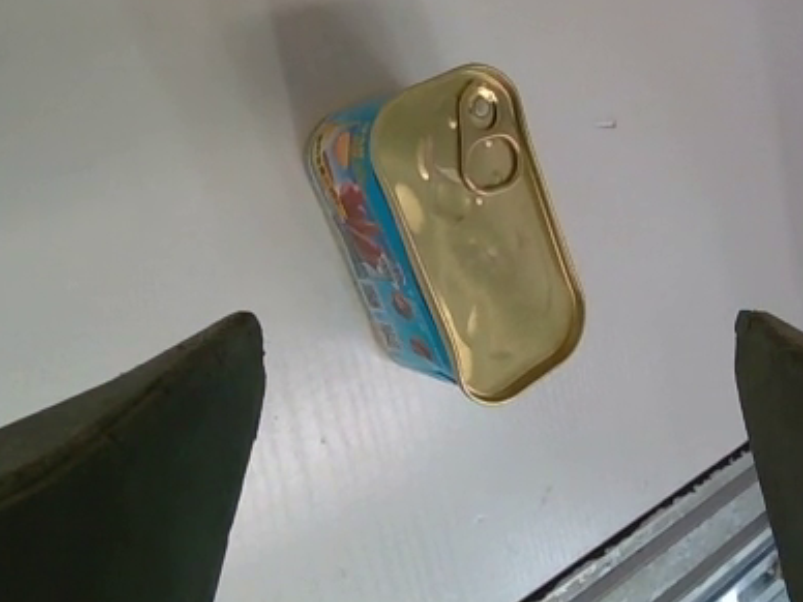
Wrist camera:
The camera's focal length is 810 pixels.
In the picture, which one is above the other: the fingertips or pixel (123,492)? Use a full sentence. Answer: In the picture, the fingertips are above pixel (123,492).
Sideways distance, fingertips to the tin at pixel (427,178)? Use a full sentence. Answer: Measured sideways from the fingers, the position of the tin is 2 centimetres to the left.
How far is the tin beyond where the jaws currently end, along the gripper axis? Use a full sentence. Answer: The approach-axis offset between the TCP and the tin is 8 centimetres.
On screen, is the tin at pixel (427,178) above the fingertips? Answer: Yes.
